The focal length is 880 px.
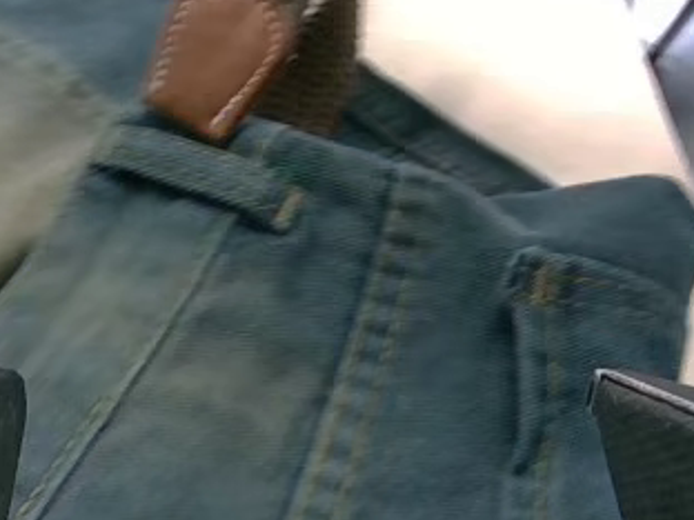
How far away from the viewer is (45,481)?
0.556 feet

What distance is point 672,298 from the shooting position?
0.761ft

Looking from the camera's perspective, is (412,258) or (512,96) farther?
(512,96)

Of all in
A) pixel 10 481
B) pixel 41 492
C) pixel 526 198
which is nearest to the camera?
pixel 10 481

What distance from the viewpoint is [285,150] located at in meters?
0.222

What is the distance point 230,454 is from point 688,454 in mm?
119

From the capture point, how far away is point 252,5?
0.701 ft

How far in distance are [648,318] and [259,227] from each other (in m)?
0.100

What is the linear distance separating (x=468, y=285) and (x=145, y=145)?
88 mm

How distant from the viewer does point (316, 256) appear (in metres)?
0.217

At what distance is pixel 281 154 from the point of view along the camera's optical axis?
221mm

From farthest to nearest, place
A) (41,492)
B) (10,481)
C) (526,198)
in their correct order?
(526,198)
(41,492)
(10,481)

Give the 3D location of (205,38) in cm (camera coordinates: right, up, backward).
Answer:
(-3.5, 5.3, -21.7)

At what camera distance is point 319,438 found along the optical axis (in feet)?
0.641

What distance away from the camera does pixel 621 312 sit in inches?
8.89

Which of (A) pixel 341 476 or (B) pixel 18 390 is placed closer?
(B) pixel 18 390

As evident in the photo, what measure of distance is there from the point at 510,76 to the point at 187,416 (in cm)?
18.8

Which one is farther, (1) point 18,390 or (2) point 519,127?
(2) point 519,127

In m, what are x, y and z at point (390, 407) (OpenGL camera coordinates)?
(0.010, -0.035, -0.205)

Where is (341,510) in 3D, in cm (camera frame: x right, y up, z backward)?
(-0.1, -5.5, -18.8)

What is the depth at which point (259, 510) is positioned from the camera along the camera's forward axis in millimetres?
182

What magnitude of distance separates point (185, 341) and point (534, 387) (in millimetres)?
84
